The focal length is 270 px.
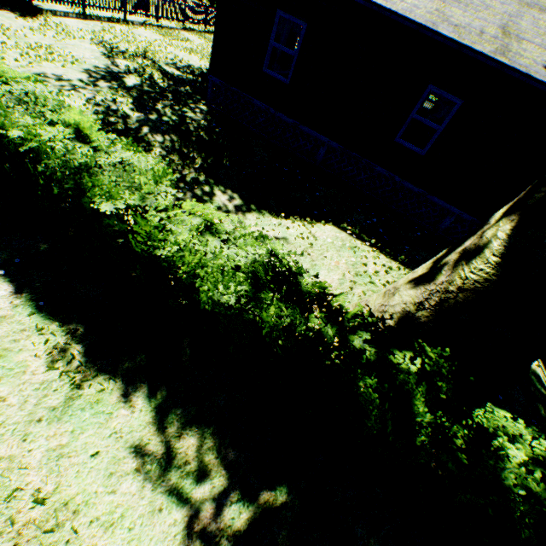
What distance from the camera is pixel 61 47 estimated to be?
33.1ft

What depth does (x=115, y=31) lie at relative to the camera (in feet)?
43.7

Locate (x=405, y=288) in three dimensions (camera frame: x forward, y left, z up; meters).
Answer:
(4.15, -2.02, -0.24)

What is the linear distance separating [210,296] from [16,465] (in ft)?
7.86

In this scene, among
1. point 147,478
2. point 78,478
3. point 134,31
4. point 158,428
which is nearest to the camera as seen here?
point 78,478

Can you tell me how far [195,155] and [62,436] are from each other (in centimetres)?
729

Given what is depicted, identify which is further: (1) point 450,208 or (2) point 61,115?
(1) point 450,208

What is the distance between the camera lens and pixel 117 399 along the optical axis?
3443mm

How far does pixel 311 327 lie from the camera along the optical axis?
306 centimetres

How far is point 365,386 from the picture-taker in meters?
2.82

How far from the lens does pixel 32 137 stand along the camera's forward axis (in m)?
3.75

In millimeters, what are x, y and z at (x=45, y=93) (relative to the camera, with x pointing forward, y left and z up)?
(4223, 3517, 2778)

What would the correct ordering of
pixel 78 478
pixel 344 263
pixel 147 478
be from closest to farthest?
pixel 78 478, pixel 147 478, pixel 344 263

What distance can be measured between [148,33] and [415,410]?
20.9 m

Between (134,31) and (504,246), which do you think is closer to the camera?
(504,246)

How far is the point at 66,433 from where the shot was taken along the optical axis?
9.71ft

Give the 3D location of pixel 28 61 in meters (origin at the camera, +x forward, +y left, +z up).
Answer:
(8.55, 7.65, 6.61)

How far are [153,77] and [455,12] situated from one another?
33.6 ft

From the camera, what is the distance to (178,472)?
3.15 metres

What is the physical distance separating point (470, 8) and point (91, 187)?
1000 cm

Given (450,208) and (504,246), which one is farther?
(450,208)

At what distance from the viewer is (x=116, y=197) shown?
340 centimetres

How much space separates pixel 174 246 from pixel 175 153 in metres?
5.62
